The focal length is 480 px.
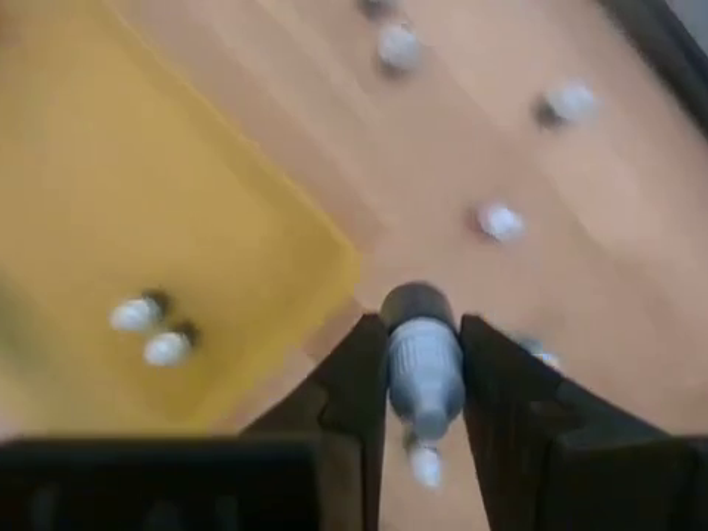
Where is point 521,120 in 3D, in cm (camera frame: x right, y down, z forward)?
(10.6, -9.2, 29.6)

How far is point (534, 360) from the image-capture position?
8.0cm

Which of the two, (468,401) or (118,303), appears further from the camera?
(118,303)

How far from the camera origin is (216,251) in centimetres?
30.2

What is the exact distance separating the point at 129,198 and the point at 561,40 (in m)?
0.28

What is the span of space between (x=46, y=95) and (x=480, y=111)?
0.26 meters

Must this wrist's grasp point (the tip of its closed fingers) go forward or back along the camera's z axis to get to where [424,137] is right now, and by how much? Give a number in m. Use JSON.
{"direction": "forward", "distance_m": 0.189}

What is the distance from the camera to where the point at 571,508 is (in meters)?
0.06

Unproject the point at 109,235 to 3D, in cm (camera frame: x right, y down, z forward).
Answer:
(-15.0, -1.9, 30.0)

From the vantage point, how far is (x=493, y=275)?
0.31 m

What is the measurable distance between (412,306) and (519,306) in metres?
0.23

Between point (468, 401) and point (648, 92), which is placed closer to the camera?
point (468, 401)

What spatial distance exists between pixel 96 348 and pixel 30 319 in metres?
0.04

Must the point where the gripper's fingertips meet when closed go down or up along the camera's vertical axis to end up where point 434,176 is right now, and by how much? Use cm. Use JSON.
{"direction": "up", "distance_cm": 7.5}

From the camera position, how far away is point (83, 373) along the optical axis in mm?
308

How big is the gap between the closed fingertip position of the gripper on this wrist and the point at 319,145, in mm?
213

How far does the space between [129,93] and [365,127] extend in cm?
14.3

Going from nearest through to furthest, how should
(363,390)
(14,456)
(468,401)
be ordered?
(14,456), (363,390), (468,401)

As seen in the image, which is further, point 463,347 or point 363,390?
point 463,347

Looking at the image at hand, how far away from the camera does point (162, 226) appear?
30.0 cm

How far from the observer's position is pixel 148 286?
304 mm

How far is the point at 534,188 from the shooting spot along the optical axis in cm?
30.1

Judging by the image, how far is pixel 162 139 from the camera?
0.967ft

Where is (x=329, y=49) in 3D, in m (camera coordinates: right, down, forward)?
(-0.014, -0.132, 0.291)

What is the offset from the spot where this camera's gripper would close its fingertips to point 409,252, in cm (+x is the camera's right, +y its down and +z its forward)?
(2.0, -2.7, 19.6)

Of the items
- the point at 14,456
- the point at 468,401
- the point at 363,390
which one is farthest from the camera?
the point at 468,401

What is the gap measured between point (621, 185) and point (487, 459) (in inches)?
10.98
